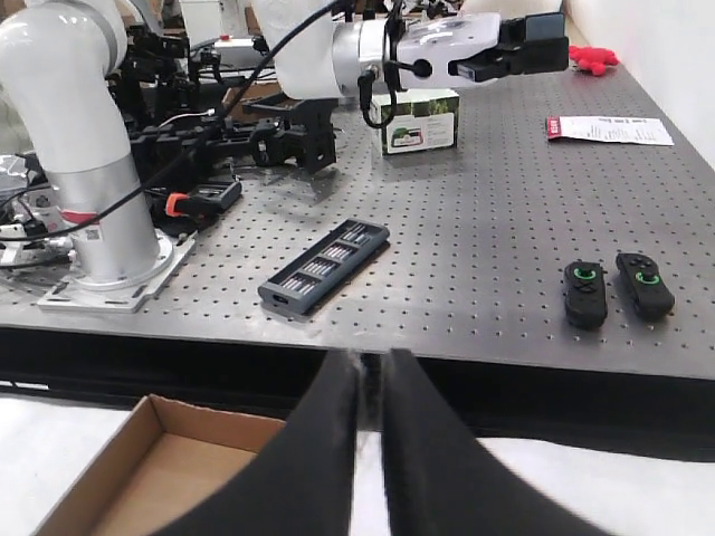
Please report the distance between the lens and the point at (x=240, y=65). 129.3 centimeters
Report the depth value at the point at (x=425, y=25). 56.8 centimeters
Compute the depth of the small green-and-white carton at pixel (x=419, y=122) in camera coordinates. 97.3 centimeters
